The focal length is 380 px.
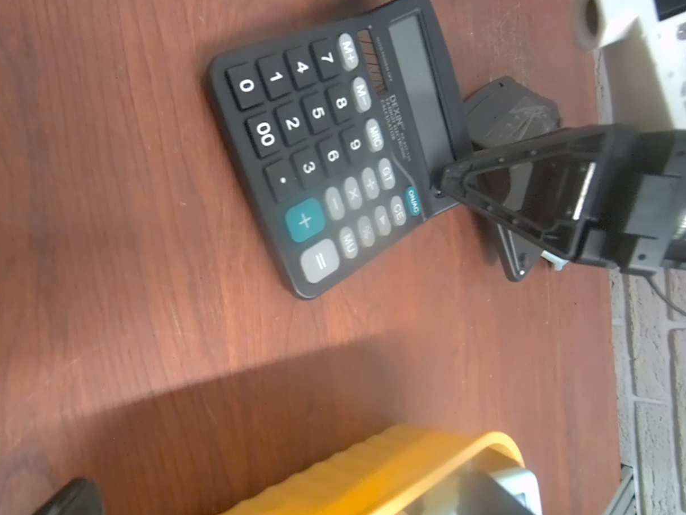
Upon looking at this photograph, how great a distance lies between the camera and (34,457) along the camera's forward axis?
116mm

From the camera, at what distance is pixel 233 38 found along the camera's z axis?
0.617ft

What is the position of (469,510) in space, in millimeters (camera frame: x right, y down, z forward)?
(28, 54, 91)

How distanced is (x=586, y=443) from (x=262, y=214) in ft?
1.846

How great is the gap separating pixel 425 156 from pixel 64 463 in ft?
0.785

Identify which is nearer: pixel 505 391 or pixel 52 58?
pixel 52 58

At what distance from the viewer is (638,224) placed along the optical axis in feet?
0.816

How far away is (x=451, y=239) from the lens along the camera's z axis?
0.326 metres

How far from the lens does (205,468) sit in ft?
0.534

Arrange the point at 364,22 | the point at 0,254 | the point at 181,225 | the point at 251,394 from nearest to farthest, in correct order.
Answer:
the point at 0,254 < the point at 181,225 < the point at 251,394 < the point at 364,22

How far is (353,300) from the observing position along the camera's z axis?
240 millimetres

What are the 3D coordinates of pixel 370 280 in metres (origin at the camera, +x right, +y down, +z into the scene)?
(0.015, 0.015, 0.252)

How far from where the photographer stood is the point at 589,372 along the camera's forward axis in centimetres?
56.5

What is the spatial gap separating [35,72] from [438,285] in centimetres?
27.4

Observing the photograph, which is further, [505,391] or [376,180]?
[505,391]

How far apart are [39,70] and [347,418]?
0.220m

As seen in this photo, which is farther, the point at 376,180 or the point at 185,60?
the point at 376,180

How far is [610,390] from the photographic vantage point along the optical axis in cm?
62.3

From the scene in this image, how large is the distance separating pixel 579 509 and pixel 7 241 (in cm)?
64.2

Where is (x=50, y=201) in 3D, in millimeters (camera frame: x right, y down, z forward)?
(-109, -20, 126)

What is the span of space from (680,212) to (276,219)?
0.232 m

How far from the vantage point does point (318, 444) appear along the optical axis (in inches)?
8.37

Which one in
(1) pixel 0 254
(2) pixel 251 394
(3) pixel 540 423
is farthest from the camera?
(3) pixel 540 423
